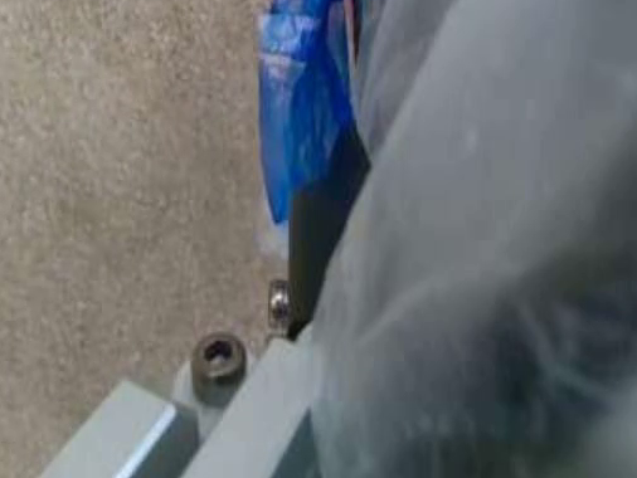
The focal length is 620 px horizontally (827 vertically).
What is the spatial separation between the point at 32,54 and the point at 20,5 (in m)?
0.017

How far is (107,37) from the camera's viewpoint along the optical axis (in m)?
0.286

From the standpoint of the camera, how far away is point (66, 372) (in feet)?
0.948

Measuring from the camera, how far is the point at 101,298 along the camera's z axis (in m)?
0.293

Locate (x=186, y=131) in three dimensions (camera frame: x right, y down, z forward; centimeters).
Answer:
(-6.6, -4.1, 30.3)

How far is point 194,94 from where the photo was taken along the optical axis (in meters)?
0.304

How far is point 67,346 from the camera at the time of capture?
11.36 inches

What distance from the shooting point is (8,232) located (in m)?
0.276

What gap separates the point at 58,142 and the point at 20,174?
1.9cm

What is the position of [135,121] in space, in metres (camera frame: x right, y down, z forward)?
(-0.089, -0.043, 0.294)

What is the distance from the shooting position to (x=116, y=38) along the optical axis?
28.8 cm

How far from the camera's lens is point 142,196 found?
29.7cm

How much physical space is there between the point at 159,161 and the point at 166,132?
0.037 feet

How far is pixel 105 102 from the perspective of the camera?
0.288 metres

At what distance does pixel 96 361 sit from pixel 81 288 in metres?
0.027

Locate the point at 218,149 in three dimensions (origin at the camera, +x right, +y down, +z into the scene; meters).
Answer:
(-0.051, -0.035, 0.310)
